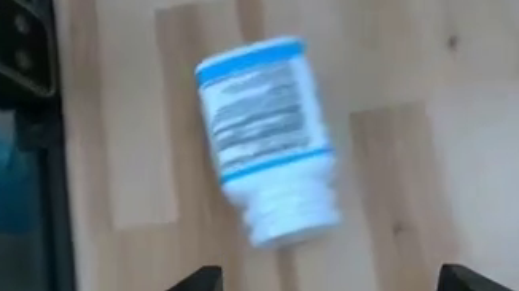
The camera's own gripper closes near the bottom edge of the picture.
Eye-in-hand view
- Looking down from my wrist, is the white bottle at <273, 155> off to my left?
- yes
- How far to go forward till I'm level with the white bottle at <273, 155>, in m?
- 0.104 m
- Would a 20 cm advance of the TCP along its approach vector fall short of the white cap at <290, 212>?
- no
